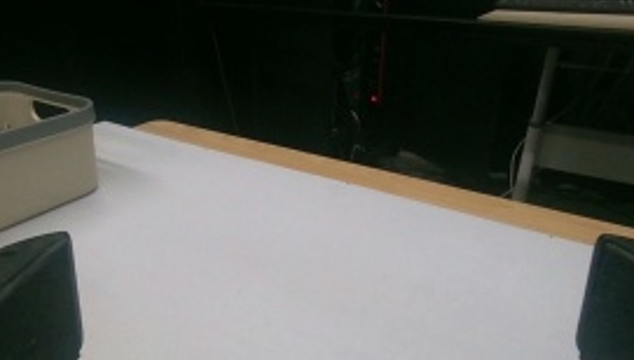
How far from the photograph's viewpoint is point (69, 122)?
1.506 ft

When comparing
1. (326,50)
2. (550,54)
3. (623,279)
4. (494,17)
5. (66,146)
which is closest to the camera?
(623,279)

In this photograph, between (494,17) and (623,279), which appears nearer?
(623,279)

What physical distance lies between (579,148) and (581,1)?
1.493 ft

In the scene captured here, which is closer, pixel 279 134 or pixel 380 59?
pixel 279 134

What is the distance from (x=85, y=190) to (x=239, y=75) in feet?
4.417

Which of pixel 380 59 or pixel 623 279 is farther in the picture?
pixel 380 59

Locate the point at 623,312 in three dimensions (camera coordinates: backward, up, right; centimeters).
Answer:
(-8.6, -2.2, 5.0)

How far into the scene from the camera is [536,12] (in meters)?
1.435

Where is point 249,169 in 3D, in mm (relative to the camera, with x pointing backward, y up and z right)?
(-582, 12, -79)

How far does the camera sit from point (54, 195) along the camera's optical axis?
18.17 inches

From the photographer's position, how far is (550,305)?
0.365 meters

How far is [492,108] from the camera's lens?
1.961m

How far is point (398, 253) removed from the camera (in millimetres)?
421

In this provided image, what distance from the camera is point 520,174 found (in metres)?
1.781

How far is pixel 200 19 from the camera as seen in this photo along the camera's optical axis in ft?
5.137

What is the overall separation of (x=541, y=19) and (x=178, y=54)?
3.235 ft

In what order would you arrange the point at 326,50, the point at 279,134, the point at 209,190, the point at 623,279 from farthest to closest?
the point at 279,134 > the point at 326,50 > the point at 209,190 > the point at 623,279

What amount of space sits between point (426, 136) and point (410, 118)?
0.373 ft

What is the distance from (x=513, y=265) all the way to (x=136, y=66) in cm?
123.4

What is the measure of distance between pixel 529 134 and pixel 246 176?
54.90 inches

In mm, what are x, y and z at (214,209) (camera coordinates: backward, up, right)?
(-483, -28, -100)

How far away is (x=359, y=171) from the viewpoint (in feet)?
2.010
